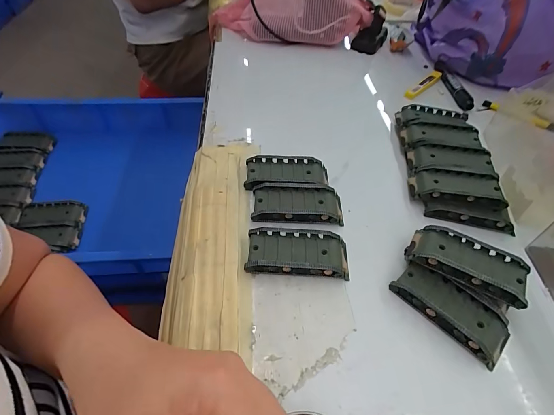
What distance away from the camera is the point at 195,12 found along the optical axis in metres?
0.80

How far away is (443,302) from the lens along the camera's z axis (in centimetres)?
27.9

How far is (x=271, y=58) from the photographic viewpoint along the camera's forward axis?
68.5 cm

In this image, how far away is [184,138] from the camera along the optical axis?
684 mm

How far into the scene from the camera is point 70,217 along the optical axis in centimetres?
52.1

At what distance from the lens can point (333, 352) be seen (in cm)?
25.7

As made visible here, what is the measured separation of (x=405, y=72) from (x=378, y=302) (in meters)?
0.56

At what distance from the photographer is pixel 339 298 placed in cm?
28.9

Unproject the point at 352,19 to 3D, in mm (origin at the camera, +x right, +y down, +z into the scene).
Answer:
(146, -362, 609)

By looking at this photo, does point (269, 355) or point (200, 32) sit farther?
point (200, 32)

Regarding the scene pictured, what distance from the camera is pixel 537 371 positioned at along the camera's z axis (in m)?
0.26

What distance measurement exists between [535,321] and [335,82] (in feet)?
1.98

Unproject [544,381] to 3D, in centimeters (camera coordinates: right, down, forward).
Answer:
(21.7, 14.1, 25.7)

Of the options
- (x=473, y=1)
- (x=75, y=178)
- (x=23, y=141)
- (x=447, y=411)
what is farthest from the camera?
(x=75, y=178)

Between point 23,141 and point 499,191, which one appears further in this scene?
point 23,141

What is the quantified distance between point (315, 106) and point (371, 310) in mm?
672

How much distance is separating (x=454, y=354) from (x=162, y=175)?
0.68m

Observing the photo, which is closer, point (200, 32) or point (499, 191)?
point (499, 191)

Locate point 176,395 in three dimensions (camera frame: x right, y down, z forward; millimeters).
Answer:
(-47, 88, 148)

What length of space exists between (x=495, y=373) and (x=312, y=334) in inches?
5.88

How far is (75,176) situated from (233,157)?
20.11 inches

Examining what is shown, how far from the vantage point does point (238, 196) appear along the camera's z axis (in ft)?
1.16

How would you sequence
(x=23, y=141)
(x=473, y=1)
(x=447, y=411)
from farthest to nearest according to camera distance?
(x=23, y=141)
(x=473, y=1)
(x=447, y=411)
